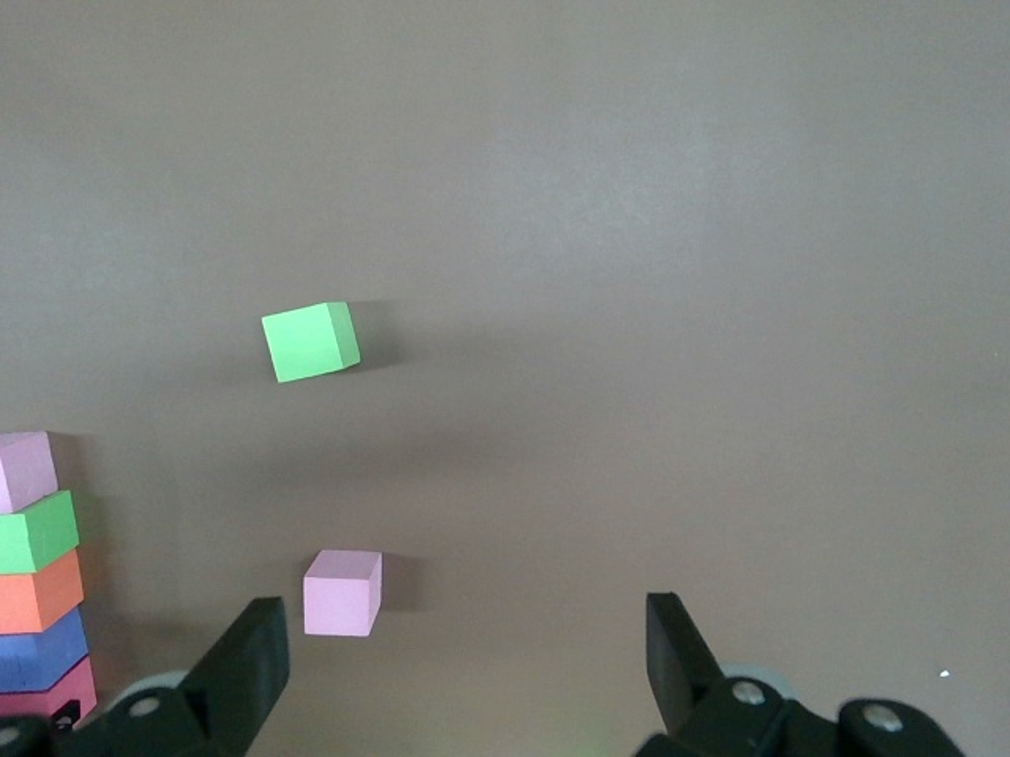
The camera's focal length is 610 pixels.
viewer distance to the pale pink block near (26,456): 58 cm
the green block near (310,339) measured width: 7 cm
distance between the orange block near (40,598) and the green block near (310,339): 37 cm
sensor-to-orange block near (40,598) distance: 57 cm
